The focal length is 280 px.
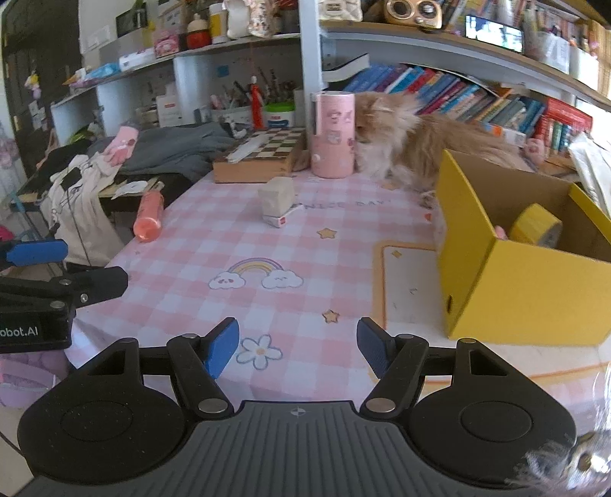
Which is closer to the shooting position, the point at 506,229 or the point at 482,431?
the point at 482,431

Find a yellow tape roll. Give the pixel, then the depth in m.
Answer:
(536, 229), 0.255 m

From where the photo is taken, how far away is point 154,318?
270 millimetres

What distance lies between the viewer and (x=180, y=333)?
25.5 centimetres

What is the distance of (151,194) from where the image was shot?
1.399 feet

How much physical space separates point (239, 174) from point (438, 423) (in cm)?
51.9

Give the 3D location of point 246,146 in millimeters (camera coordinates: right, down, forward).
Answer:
(-97, -215, 536)

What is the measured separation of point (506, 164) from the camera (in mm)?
345

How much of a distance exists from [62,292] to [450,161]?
37.0 centimetres

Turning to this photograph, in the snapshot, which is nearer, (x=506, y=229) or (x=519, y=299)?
(x=519, y=299)

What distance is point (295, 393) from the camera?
206 millimetres

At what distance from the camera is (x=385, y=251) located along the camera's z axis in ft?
1.12

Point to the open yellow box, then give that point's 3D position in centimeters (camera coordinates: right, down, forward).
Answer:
(527,275), at (17.7, 1.6, 16.5)

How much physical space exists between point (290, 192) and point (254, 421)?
0.36 m

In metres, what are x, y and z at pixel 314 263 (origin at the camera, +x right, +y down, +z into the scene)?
(0.022, 0.011, 0.330)

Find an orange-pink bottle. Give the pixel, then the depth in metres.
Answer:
(149, 216), 0.368 metres

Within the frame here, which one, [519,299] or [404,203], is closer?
[519,299]

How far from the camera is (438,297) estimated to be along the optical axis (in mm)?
275

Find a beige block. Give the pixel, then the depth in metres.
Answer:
[277, 197], 0.366 metres

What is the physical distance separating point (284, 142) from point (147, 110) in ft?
2.40

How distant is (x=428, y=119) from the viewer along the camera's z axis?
467 millimetres
